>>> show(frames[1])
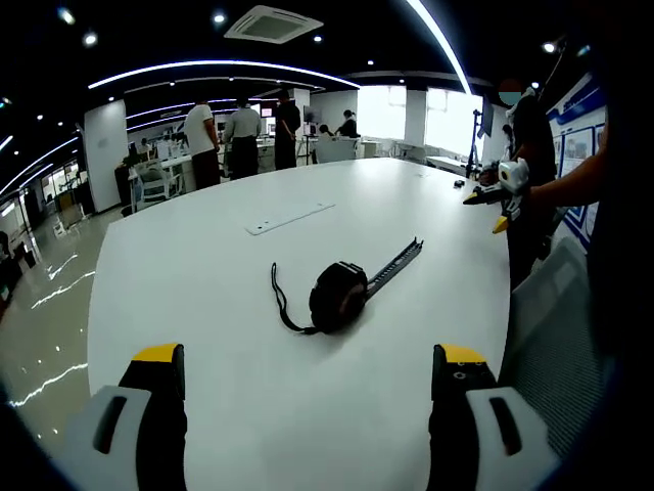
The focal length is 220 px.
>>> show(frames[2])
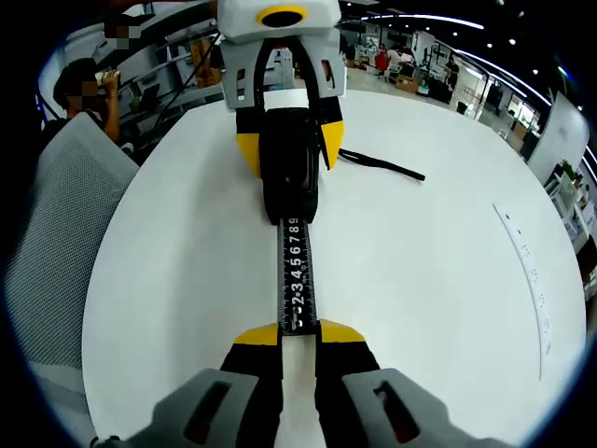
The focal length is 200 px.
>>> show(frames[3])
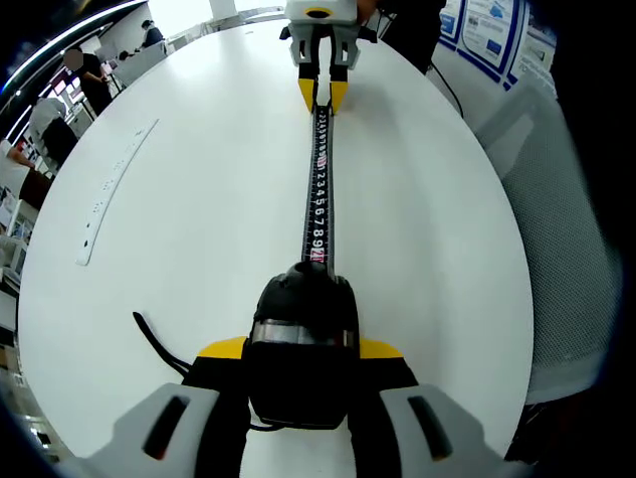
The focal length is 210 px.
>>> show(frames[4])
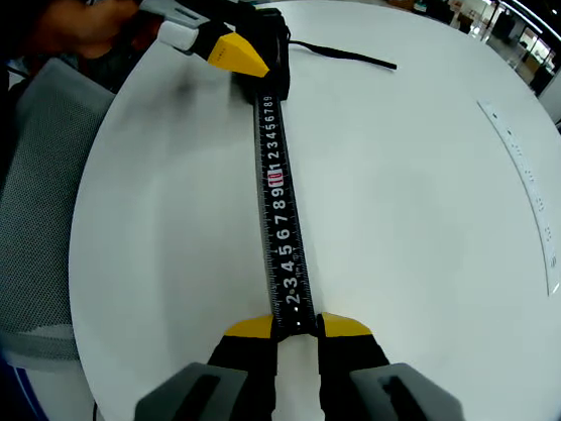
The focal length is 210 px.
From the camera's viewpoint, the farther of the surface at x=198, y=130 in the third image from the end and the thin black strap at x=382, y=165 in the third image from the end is the surface at x=198, y=130 in the third image from the end.
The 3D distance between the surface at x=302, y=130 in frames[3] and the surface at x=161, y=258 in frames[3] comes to 0.21 m.
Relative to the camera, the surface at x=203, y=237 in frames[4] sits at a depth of 0.15 m.
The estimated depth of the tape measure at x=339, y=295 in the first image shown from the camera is 0.25 m.
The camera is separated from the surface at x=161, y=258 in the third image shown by 0.16 m.
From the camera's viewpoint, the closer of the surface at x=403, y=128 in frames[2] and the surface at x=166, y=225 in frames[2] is the surface at x=166, y=225 in frames[2].
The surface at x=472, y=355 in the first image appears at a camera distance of 0.08 m.
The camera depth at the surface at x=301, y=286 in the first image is 0.36 m.
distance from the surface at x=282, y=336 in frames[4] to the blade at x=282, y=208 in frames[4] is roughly 0.08 m
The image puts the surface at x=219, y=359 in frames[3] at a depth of 0.08 m.
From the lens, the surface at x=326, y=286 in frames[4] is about 0.13 m away.
